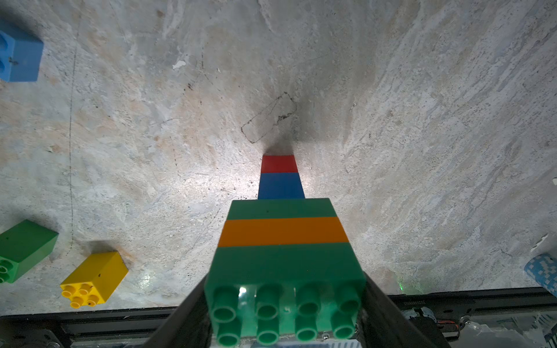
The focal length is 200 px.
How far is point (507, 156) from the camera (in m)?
0.214
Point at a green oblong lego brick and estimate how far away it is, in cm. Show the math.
Location: (250, 209)
Endpoints: (229, 210), (332, 207)
Size in pixels = √((332 − 229)² + (210 − 207)²) = 103 px
Physical size ≈ 6.3 cm
Depth = focal length × physical size / size in pixels = 200 × 6.3 / 103 = 12.2 cm
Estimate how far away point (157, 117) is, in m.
0.176
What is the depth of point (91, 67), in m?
0.158
